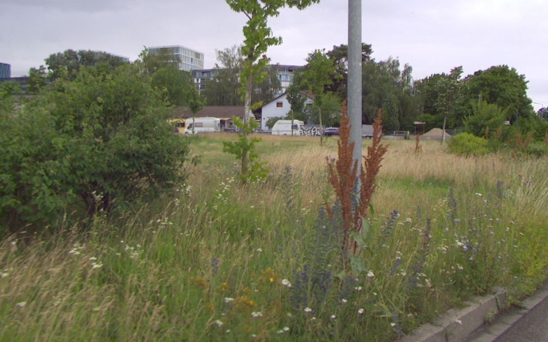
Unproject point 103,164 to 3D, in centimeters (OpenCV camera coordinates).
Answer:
(-183, -6, 466)

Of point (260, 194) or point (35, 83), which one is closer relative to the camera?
point (35, 83)

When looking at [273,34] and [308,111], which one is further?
[308,111]

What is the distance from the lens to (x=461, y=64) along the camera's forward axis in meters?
32.4

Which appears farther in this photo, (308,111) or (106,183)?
(308,111)

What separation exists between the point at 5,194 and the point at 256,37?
4238 millimetres

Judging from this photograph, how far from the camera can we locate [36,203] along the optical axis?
591cm

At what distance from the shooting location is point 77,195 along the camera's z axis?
17.5ft

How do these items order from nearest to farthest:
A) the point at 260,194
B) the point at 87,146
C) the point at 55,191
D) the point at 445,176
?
the point at 55,191 < the point at 87,146 < the point at 260,194 < the point at 445,176

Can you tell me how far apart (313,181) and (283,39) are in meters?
2.28

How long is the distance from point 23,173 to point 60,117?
103 centimetres

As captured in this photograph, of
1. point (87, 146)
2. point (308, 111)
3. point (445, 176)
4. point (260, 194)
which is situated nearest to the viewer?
point (87, 146)

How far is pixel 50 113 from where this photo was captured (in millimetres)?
4381

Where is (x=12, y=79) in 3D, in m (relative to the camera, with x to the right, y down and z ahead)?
(-3.44, -1.15, 5.53)

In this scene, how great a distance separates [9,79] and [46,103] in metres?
1.26

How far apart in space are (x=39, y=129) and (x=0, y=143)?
0.48 m

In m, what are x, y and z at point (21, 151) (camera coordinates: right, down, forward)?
(-2.29, -0.17, 3.88)

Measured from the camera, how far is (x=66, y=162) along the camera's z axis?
13.6 feet

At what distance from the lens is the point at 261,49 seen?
706 centimetres

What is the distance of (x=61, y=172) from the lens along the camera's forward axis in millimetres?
4194

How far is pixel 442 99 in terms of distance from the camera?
3264 centimetres

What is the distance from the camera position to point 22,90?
526cm

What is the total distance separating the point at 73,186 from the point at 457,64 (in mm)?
32501
